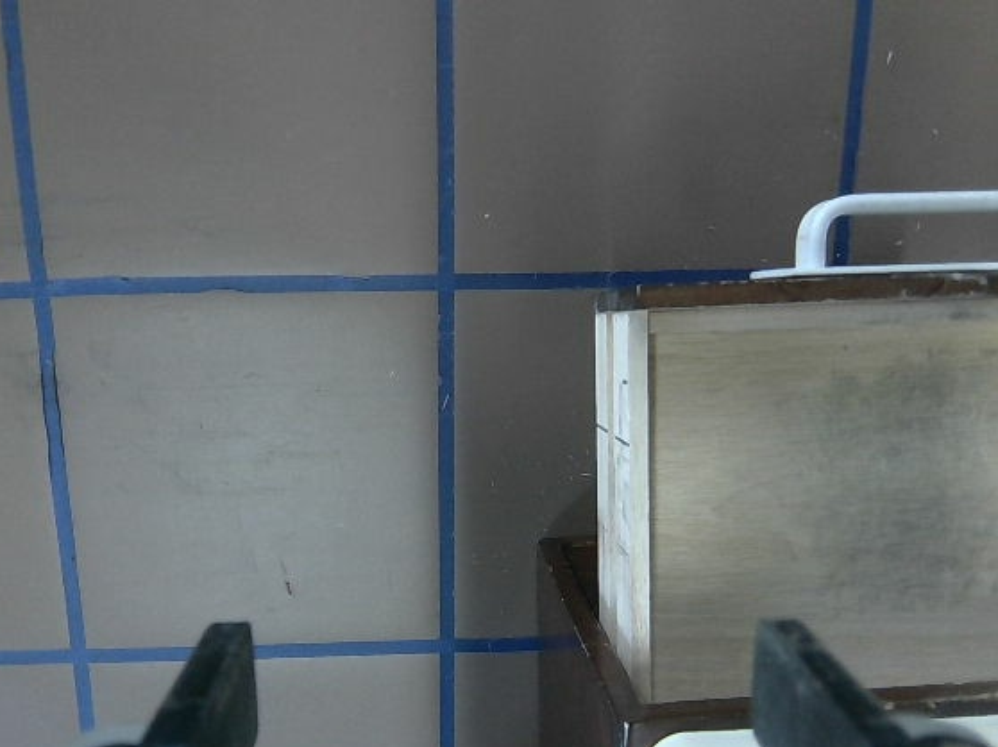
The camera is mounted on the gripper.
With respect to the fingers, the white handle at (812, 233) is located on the right.
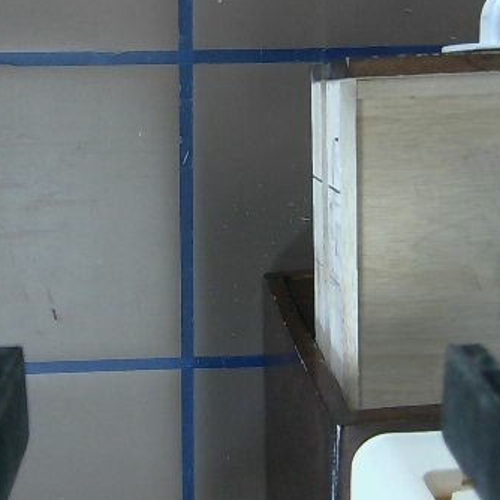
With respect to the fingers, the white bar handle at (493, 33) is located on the right.
